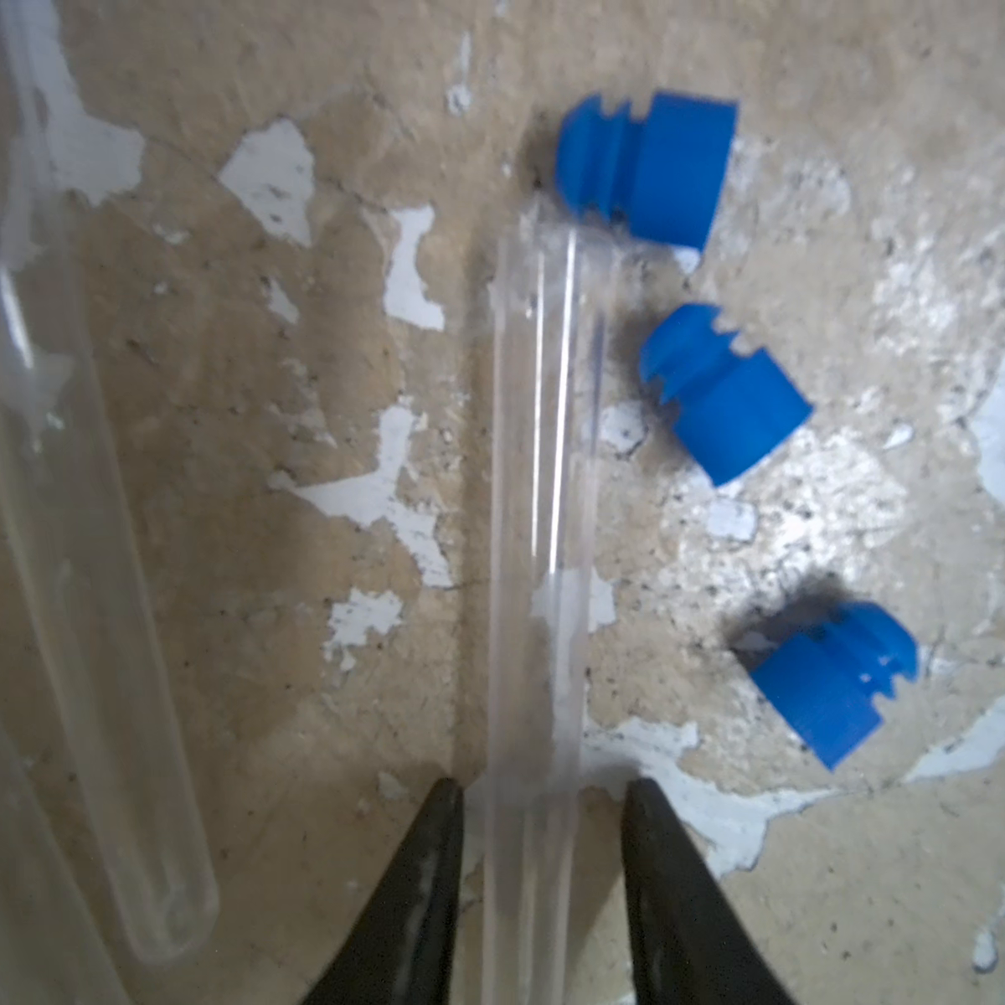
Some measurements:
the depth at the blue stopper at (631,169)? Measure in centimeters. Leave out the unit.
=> 7.0
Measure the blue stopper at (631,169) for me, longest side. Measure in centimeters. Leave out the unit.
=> 2.1
